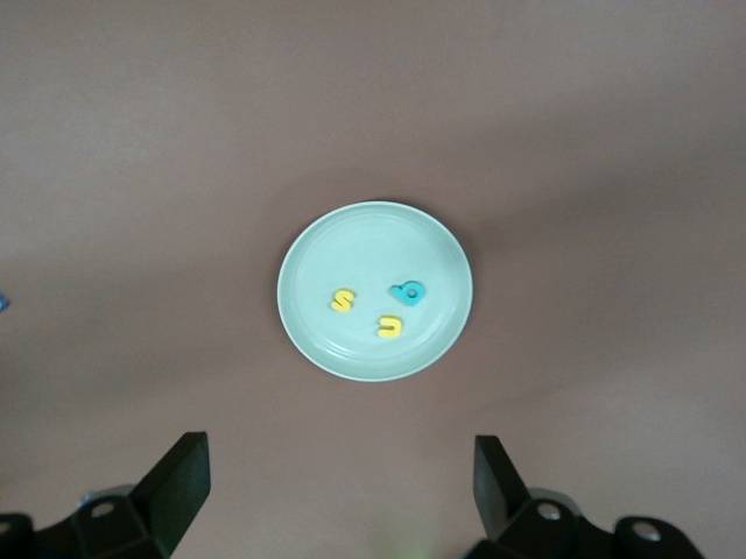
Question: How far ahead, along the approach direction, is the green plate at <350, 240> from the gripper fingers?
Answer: 0.306 m

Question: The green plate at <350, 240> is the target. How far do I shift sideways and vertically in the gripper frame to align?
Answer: left by 0.012 m, up by 0.066 m

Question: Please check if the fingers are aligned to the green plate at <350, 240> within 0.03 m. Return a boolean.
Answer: false

